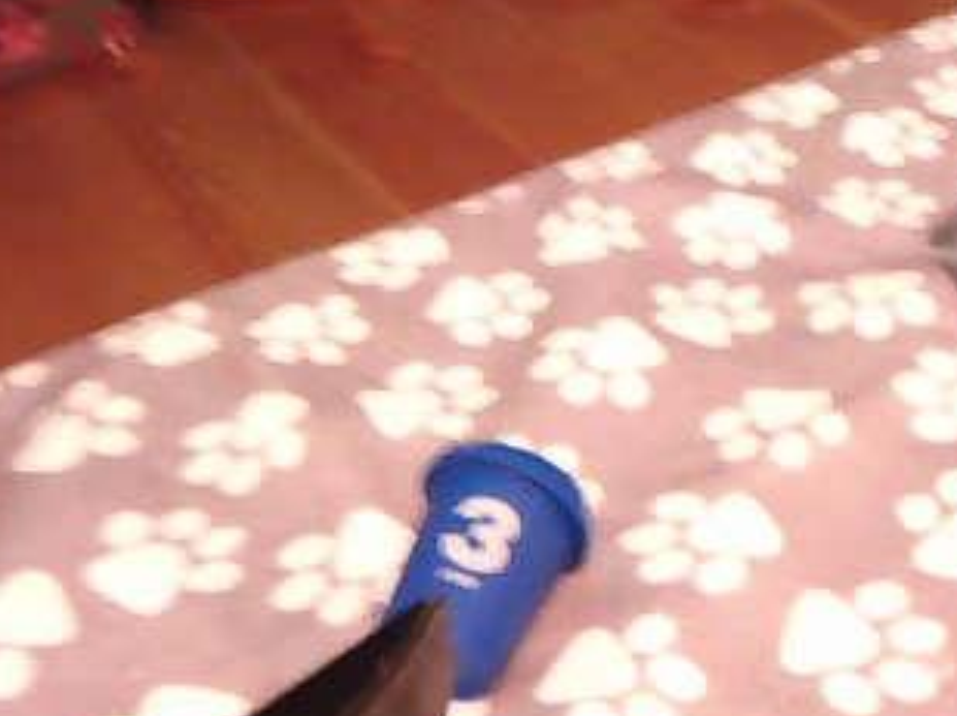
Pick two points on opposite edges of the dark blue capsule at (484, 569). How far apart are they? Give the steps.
Actual size ≈ 2.8 cm
Opposite edges: (419, 524), (541, 608)
Apparent size = √((541 - 419)² + (608 - 524)²) = 148 px
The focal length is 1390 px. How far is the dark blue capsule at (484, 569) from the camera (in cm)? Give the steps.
Depth = focal length × actual size / apparent size = 1390 × 2.8 / 148 = 26.3 cm
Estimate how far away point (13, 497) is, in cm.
31.9
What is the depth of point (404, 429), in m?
0.33
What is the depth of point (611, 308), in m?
0.36
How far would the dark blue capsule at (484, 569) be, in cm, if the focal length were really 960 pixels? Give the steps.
Depth = focal length × actual size / apparent size = 960 × 2.8 / 148 = 18.2 cm
